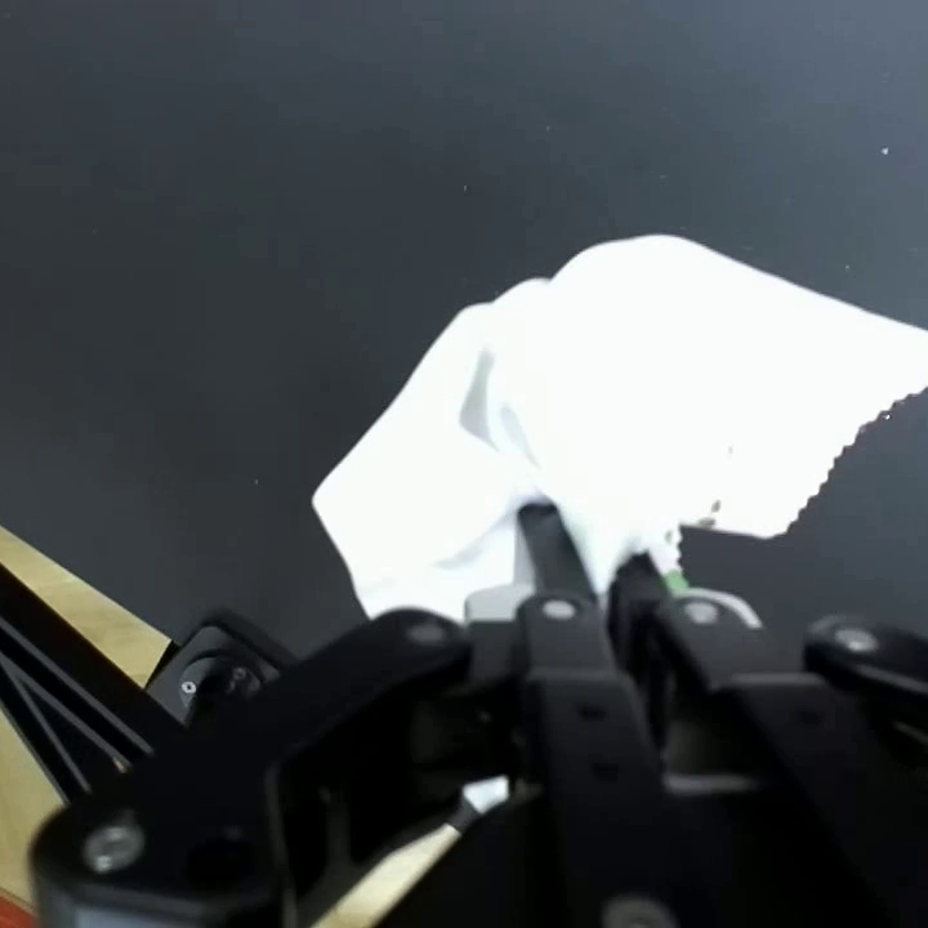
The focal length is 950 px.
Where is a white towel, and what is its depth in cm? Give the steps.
Position in the image: (651, 395)
Opposite edges: (595, 248), (685, 525)
Span in pixels = √((685 − 595)² + (525 − 248)²) = 291 px
True span ≈ 4.9 cm
Depth = focal length × true span ÷ span in pixels = 950 × 4.9 ÷ 291 = 16.0 cm
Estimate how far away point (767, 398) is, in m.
0.158
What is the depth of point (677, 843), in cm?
7.7
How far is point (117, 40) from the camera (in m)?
0.488
